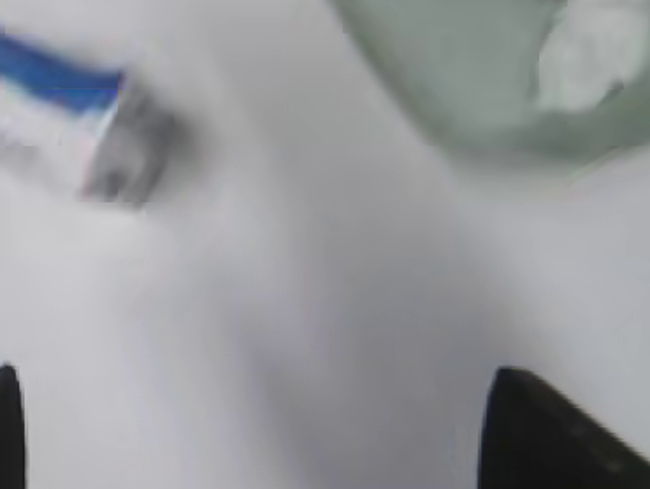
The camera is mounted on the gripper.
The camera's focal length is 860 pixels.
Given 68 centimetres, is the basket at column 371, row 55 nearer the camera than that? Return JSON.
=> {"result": true}
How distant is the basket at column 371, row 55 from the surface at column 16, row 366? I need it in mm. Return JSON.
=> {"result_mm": 182}
